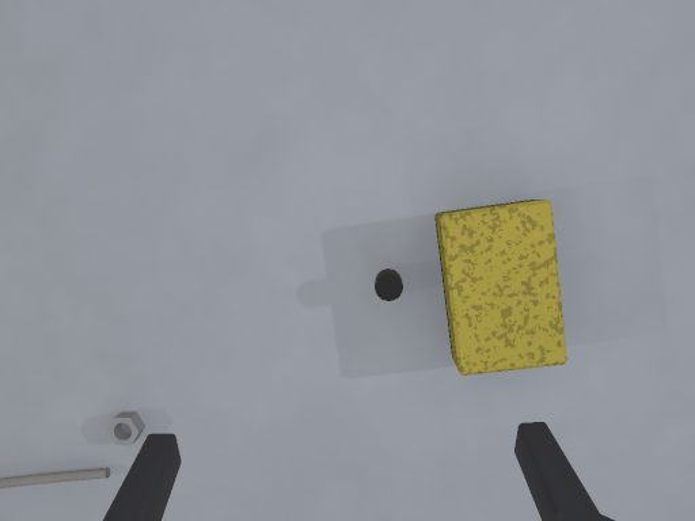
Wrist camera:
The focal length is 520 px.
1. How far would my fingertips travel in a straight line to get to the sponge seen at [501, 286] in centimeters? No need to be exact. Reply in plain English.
About 19 centimetres straight-line.
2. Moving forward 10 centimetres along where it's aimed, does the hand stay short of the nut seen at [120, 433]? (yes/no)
yes
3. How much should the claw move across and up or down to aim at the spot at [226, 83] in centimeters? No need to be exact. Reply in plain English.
Move the gripper 7 centimetres left and 5 centimetres up.
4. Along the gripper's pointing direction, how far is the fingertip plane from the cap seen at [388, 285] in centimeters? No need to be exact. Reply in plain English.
Approx. 17 centimetres.
